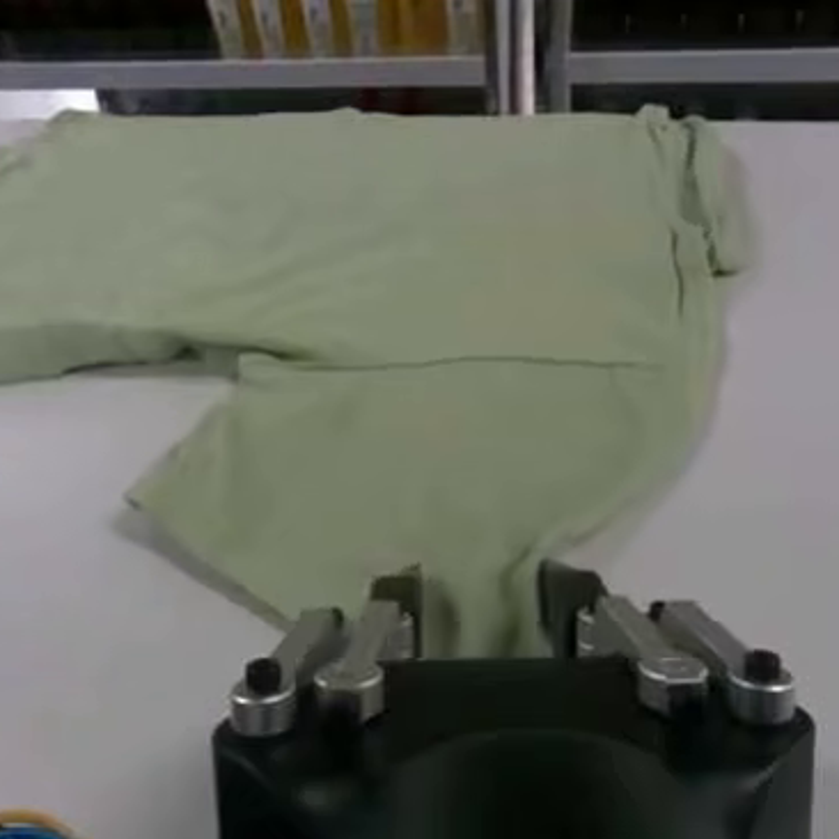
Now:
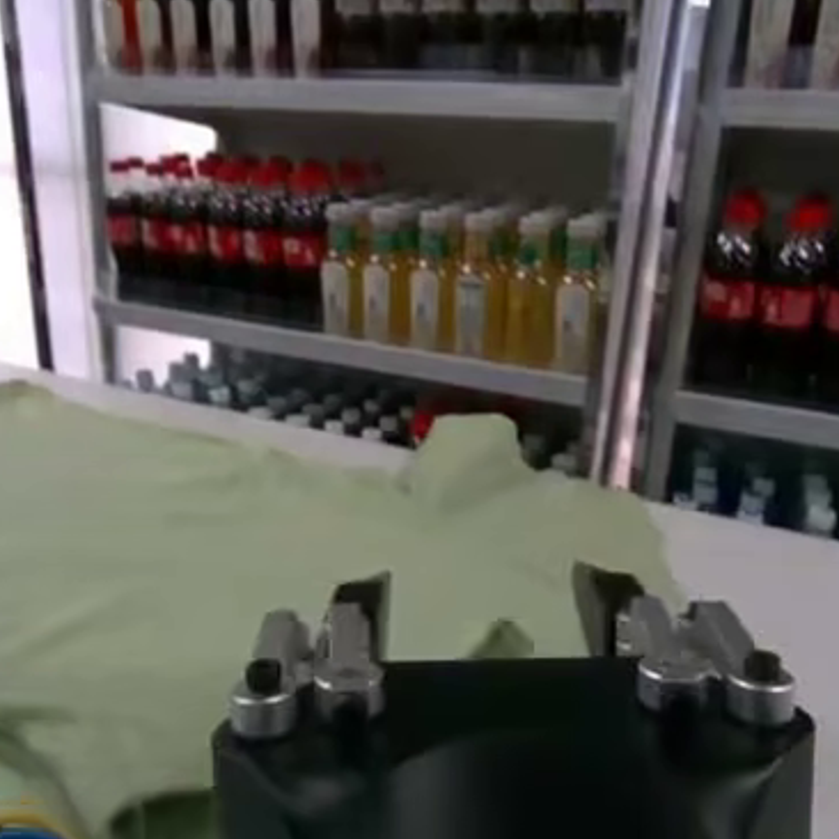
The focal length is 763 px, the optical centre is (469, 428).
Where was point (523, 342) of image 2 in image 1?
[417, 28]
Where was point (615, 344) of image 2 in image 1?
[505, 19]
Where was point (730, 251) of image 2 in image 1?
out of view
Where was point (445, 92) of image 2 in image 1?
out of view
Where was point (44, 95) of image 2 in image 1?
out of view
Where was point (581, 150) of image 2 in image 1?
out of view
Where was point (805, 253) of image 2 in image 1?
out of view
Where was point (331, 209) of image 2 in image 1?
out of view
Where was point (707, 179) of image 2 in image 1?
out of view
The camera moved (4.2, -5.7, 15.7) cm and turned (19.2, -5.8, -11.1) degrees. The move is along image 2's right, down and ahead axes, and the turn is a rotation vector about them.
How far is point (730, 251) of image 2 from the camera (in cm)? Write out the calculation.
Match in image 1: out of view, so can't triangulate
Depth by eye ≈ 88.8 cm
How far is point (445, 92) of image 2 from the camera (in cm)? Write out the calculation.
Match in image 1: out of view, so can't triangulate
Depth by eye ≈ 96.6 cm
